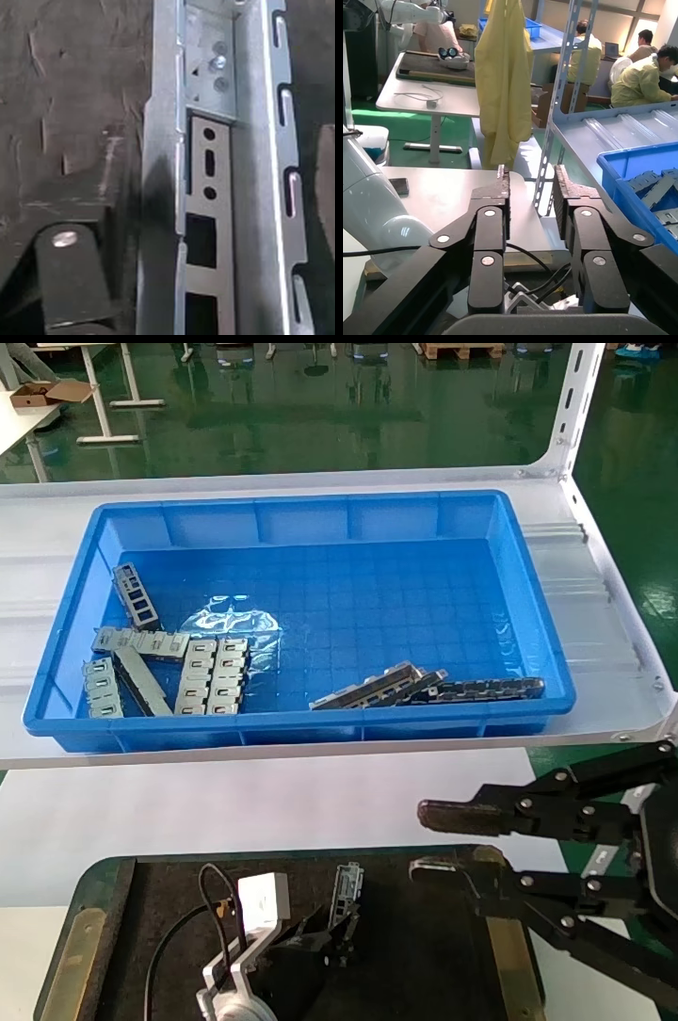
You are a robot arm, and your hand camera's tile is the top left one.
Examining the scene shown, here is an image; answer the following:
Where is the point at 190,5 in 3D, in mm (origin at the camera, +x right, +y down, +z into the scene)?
(6, -45, 189)

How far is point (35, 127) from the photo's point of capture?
16.5 cm

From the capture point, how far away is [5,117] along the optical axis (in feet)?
0.533

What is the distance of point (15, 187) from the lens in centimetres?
15.6

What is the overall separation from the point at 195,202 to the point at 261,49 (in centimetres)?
4.6

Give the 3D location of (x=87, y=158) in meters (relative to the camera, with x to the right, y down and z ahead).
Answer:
(-0.019, -0.002, 0.167)

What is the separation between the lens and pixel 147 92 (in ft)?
0.603

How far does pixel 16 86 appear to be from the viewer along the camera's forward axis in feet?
0.548

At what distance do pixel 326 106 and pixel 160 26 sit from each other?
60 mm

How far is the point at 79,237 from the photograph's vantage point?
11.9 cm

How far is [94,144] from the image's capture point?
0.170 m

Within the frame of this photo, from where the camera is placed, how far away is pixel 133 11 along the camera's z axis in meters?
0.193

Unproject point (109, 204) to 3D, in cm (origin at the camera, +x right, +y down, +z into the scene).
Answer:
(-1.1, 0.7, 13.1)

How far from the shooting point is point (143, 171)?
16.8cm
